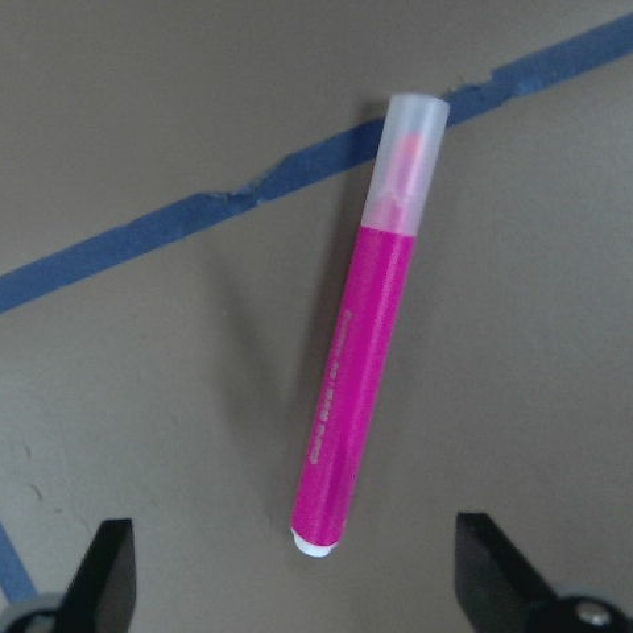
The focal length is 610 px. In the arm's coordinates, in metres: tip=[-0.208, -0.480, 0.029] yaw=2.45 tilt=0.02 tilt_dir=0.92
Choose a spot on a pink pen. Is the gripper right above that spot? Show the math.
Pink pen: pixel (412, 135)
Where the gripper would land: (284, 484)
Offset right in the image ≈ 0.035 m
Offset up in the image ≈ 0.105 m
Image right, in the arm's axes = (cos(yaw), sin(yaw)) = (cos(2.45), sin(2.45)) = (-0.770, 0.638)
Image up, in the arm's axes = (-sin(yaw), cos(yaw)) = (-0.638, -0.770)
Move = offset right × image right + offset up × image up = 0.035 × (-0.770, 0.638) + 0.105 × (-0.638, -0.770) = (-0.094, -0.059) m
Goal = tip + move = (-0.208, -0.480) + (-0.094, -0.059) = (-0.302, -0.539) m
Length of the move = √((-0.094)² + (-0.059)²) = 0.111 m
Lined up (within 0.02 m)? 0.111 ≥ 0.02, so no
